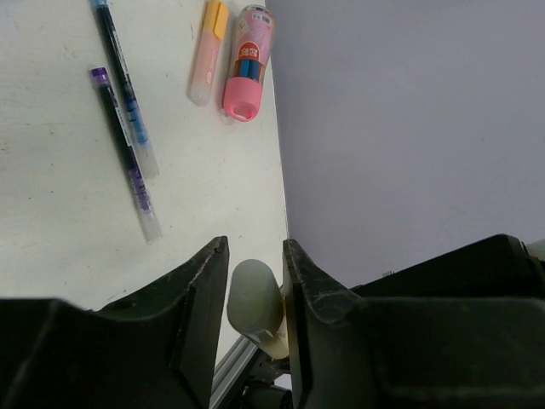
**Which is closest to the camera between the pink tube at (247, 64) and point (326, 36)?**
The pink tube at (247, 64)

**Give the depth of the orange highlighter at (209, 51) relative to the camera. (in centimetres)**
34.2 centimetres

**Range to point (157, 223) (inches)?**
11.8 inches

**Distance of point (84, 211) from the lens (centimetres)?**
23.8 centimetres

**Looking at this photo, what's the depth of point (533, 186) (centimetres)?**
47.6 centimetres

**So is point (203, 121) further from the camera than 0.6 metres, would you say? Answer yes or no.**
No

